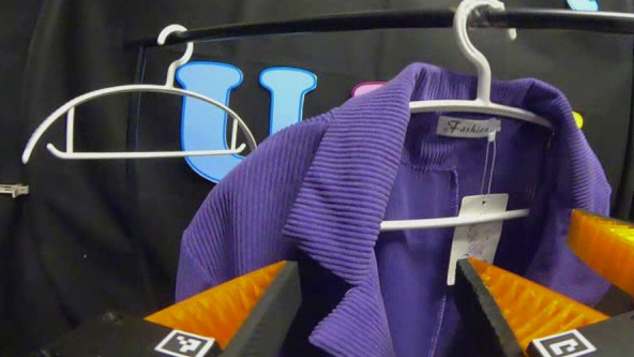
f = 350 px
[INFO] point x=351, y=80 or the purple jacket at x=380, y=216 farther away: point x=351, y=80
[INFO] depth of point x=416, y=5: 27 in
[INFO] point x=590, y=195 depth (from camera): 8 in
[INFO] point x=167, y=13 depth from viewpoint: 27 in
[INFO] distance camera to point x=462, y=210: 10 in
